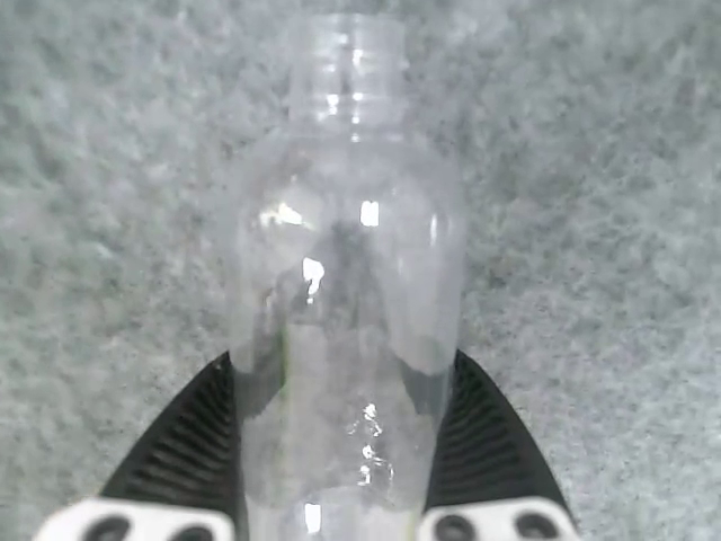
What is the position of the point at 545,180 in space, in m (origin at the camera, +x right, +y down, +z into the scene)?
(0.035, -0.018, 0.101)

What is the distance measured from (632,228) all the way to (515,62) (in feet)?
0.14

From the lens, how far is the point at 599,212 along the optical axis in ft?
0.34

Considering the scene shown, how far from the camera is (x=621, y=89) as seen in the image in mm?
95

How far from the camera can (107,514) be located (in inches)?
2.93

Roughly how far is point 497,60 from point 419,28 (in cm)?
1.5

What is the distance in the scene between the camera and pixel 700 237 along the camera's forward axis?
0.349 ft

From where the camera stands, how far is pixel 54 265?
105 millimetres

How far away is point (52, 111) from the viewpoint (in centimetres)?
9.4

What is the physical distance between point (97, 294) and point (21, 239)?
0.02 meters

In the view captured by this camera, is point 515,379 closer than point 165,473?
No

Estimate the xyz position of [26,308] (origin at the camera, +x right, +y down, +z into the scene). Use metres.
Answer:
(-0.073, 0.008, 0.108)

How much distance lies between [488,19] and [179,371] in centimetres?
9.7

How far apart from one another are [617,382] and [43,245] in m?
0.13

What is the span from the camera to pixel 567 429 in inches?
4.90

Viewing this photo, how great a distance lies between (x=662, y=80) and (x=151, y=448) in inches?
4.53

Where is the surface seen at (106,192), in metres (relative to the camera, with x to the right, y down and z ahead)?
(-0.052, -0.016, 0.101)

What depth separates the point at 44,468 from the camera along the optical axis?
12.4cm

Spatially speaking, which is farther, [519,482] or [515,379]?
[515,379]

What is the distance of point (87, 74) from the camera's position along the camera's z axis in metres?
0.09
